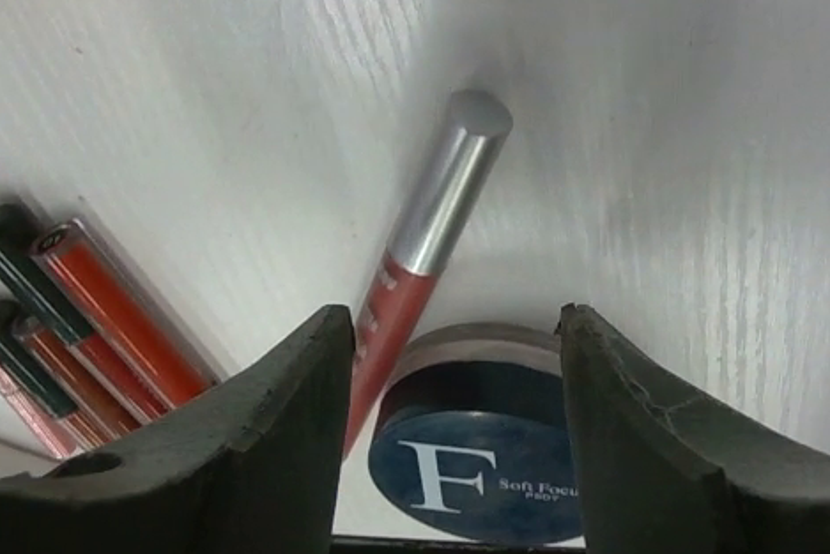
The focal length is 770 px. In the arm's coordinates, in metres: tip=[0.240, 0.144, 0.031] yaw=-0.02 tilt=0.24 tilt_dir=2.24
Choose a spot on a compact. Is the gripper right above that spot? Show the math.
Compact: pixel (468, 459)
Going straight down, the gripper lands at: (472, 232)
Offset right in the picture ~ 0.002 m
Offset up in the picture ~ -0.052 m
Picture right, in the arm's axes = (cos(yaw), sin(yaw)) = (cos(-0.02), sin(-0.02)) = (1.000, -0.020)
Picture up, in the arm's axes = (-sin(yaw), cos(yaw)) = (0.020, 1.000)
Move = offset right * picture right + offset up * picture up = 0.002 * (1.000, -0.020) + (-0.052) * (0.020, 1.000) = (0.001, -0.052) m
New position = tip + move = (0.240, 0.144) + (0.001, -0.052) = (0.241, 0.092) m
Distance to move = sqrt(0.001**2 + (-0.052)**2) = 0.052 m
Lined up (within 0.02 m)? 0.052 >= 0.02, so no
